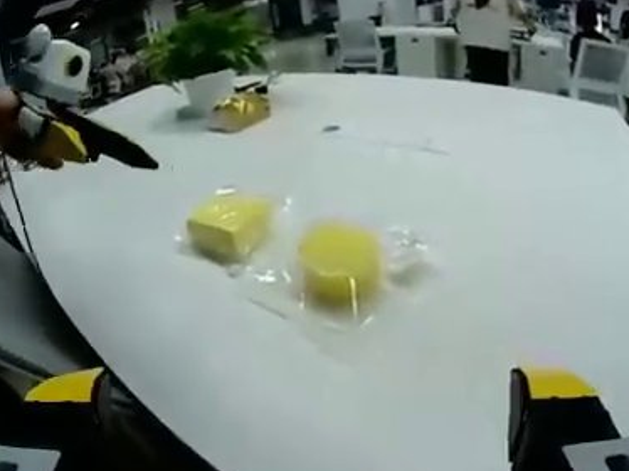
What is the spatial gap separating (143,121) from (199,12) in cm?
48.3

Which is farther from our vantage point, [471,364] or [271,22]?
[271,22]

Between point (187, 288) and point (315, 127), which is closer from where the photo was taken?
point (187, 288)

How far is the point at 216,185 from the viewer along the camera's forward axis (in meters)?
0.577

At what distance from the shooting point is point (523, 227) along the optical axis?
1.238 feet

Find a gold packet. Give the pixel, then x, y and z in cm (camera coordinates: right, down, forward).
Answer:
[241, 111], at (-17.3, -29.2, 79.2)

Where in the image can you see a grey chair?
(4, 301)

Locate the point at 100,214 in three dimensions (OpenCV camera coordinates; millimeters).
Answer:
(-389, -35, 561)

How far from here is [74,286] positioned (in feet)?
1.296

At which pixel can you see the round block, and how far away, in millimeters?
[340,266], 317 millimeters

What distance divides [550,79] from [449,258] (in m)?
2.915

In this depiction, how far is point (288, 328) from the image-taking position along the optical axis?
1.024ft

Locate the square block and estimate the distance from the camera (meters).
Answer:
[227,226], 0.388 meters

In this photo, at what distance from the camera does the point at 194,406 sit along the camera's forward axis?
252mm

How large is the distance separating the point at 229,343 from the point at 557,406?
281 millimetres

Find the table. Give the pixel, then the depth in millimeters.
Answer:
[559, 241], 344 millimeters

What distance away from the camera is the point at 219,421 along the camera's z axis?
0.240 metres

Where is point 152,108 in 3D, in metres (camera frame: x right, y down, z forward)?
(-0.675, -0.524, 1.300)

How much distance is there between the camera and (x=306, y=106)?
90.5 cm

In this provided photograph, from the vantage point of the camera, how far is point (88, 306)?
0.362 meters

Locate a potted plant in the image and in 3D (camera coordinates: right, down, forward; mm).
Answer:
(209, 41), at (-279, -516, 815)

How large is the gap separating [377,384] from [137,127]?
1140mm

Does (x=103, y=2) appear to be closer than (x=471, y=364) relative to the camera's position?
No
